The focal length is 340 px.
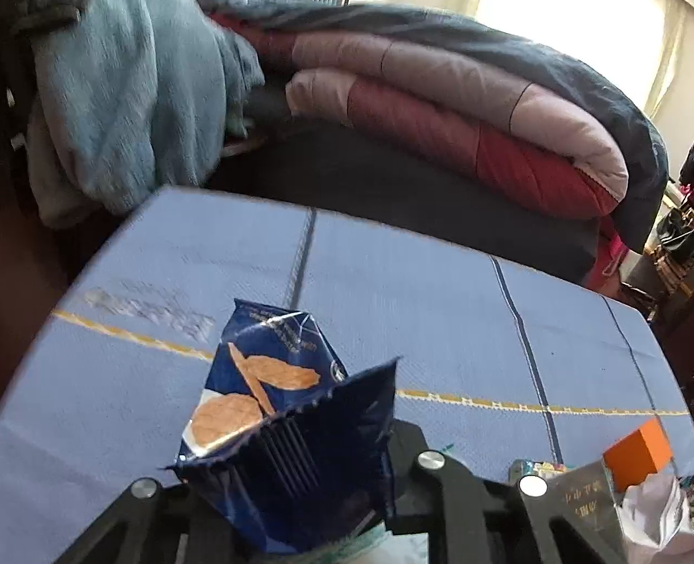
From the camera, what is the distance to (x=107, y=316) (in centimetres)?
15.6

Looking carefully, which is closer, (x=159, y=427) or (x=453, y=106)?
(x=159, y=427)

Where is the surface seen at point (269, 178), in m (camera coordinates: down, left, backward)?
(-0.207, 0.153, -0.635)

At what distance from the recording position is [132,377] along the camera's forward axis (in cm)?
13.6

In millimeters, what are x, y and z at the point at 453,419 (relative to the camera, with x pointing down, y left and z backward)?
(72, -57, -160)

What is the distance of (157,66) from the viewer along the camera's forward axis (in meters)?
0.299

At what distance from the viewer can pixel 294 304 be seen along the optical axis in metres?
0.196

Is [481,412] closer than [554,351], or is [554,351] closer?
[481,412]

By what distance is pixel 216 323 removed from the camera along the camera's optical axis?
173mm

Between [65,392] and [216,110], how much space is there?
42.4cm

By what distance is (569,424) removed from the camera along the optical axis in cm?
17.0

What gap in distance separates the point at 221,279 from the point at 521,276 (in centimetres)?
25.4

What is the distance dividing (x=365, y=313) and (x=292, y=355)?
107mm

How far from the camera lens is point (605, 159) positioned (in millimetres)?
296

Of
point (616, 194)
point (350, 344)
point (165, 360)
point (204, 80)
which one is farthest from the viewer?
point (204, 80)

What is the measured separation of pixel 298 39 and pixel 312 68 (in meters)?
0.078

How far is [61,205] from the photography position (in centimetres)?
29.3

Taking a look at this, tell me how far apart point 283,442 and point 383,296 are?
0.531 feet

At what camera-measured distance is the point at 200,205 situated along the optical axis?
0.252 m

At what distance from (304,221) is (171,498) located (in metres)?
0.224

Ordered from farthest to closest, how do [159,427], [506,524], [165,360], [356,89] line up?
[356,89]
[165,360]
[159,427]
[506,524]

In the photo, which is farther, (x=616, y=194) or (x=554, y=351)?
(x=616, y=194)

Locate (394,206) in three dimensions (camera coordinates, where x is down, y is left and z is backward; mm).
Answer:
(-117, -74, -509)
